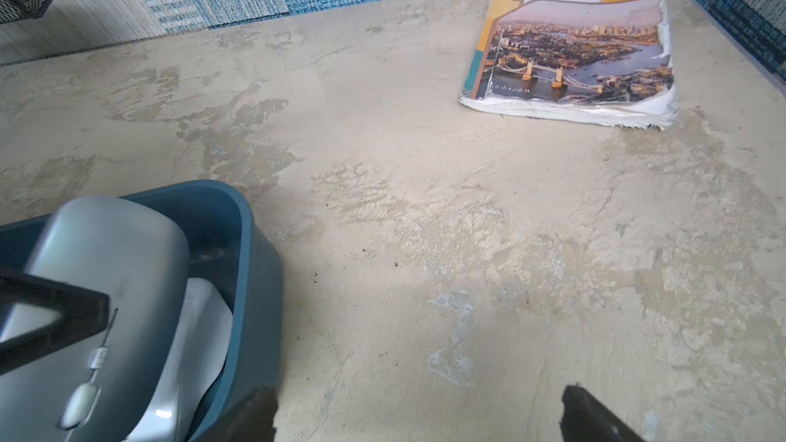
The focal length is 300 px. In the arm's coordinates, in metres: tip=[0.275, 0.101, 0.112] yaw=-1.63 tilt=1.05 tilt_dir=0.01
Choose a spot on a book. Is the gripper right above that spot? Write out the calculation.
Book: at (578, 51)
Going straight down, the gripper lands at: (439, 424)
Gap right in the image ≈ 0.152 m
Gap up in the image ≈ 0.305 m
Image right, in the arm's axes = (cos(yaw), sin(yaw)) = (cos(-1.63), sin(-1.63)) = (-0.059, -0.998)
Image up, in the arm's axes = (-sin(yaw), cos(yaw)) = (0.998, -0.059)
Move = gap right × image right + gap up × image up = 0.152 × (-0.059, -0.998) + 0.305 × (0.998, -0.059) = (0.295, -0.170) m
New position = tip + move = (0.275, 0.101) + (0.295, -0.170) = (0.570, -0.069) m
Distance to move = √(0.295² + (-0.170)²) = 0.340 m
Lined up (within 0.02 m)? 0.340 ≥ 0.02, so no
